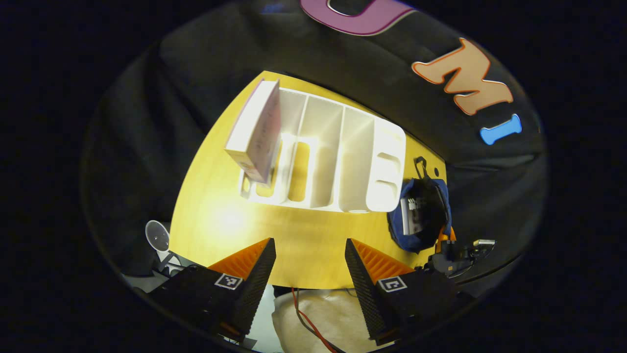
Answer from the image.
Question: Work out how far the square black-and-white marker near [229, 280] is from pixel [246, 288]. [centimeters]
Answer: 1.1 centimeters

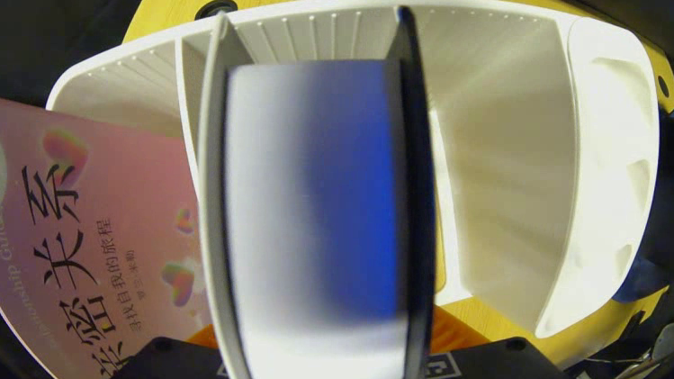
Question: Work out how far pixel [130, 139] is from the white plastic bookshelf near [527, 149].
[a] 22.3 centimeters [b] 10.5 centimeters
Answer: [a]

